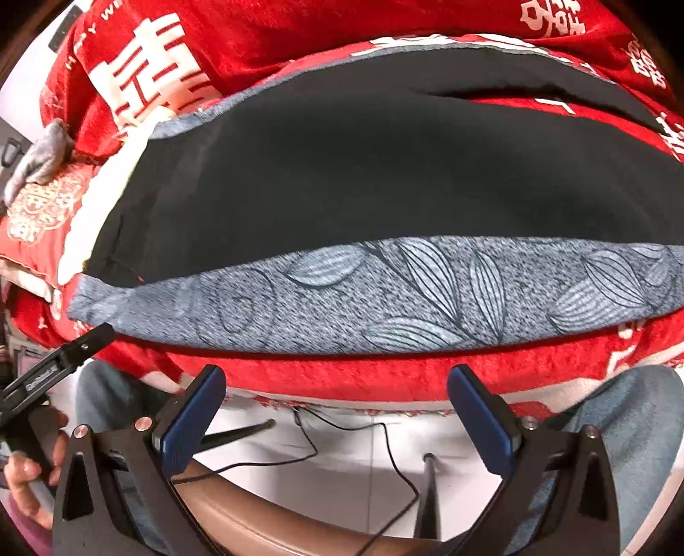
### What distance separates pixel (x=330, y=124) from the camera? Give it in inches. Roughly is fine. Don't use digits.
Six inches

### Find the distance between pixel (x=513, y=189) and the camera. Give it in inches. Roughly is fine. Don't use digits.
Four inches

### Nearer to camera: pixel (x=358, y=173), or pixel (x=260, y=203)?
Pixel (x=358, y=173)

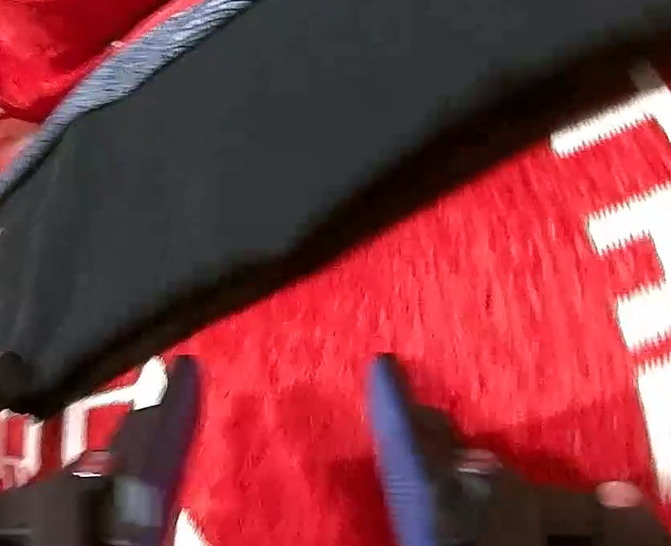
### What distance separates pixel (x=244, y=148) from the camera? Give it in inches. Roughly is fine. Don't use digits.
Seven inches

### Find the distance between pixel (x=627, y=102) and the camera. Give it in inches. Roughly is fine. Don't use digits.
Four inches

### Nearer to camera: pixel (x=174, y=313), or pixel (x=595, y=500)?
Pixel (x=595, y=500)

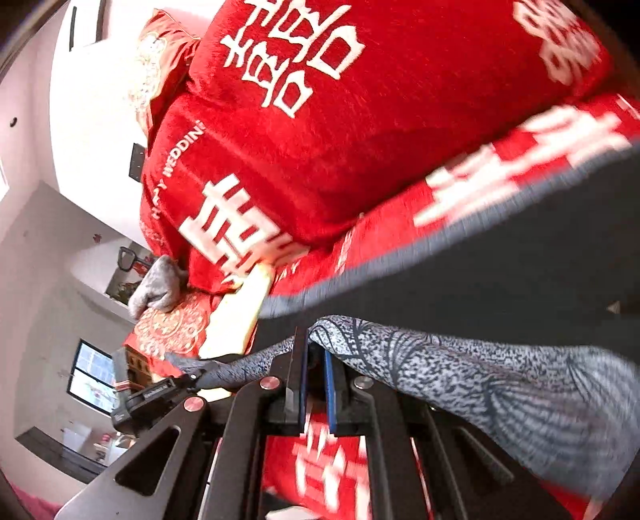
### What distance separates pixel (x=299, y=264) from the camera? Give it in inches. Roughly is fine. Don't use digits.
Twenty-four inches

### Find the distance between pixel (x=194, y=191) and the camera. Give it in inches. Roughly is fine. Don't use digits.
Twenty-three inches

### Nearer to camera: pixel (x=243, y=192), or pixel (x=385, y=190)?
Pixel (x=385, y=190)

